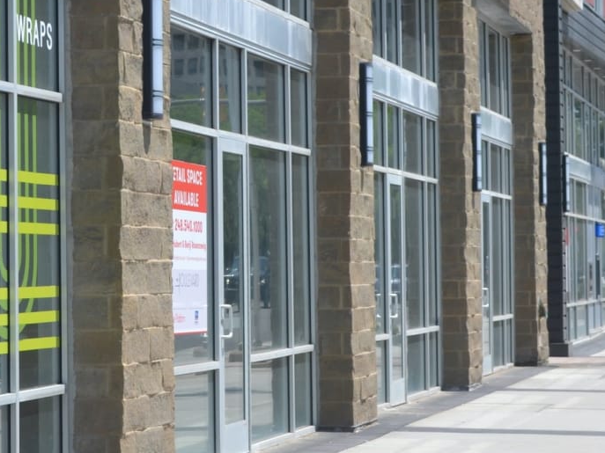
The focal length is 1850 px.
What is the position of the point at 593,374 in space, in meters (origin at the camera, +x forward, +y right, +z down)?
(27.32, 4.24, 2.16)

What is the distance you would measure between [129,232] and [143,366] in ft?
3.00

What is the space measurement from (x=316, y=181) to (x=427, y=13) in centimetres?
606

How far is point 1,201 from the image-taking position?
431 inches

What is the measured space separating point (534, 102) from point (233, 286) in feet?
48.7

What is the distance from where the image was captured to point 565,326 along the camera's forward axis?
3286 cm

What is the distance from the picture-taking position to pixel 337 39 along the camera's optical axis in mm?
17477

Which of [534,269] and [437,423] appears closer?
[437,423]

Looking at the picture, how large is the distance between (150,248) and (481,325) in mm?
13122

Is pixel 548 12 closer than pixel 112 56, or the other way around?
pixel 112 56

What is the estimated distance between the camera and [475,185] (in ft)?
79.2

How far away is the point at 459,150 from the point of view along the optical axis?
23.7 meters

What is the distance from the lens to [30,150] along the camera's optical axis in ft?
37.6

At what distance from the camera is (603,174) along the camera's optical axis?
135 feet

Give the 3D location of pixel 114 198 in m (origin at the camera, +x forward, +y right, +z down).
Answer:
(11.84, -1.20, -0.18)

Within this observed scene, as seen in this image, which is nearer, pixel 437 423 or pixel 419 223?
pixel 437 423

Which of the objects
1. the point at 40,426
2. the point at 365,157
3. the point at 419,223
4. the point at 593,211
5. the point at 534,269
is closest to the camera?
the point at 40,426

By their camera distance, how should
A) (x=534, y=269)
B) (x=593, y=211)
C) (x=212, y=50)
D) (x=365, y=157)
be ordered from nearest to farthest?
1. (x=212, y=50)
2. (x=365, y=157)
3. (x=534, y=269)
4. (x=593, y=211)

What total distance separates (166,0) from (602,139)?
29570 millimetres

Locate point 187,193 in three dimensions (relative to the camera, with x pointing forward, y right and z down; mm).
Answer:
(13862, -866, -245)

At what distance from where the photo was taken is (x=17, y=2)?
11266 millimetres

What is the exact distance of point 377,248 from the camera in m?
20.0

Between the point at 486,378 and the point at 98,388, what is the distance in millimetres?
14974
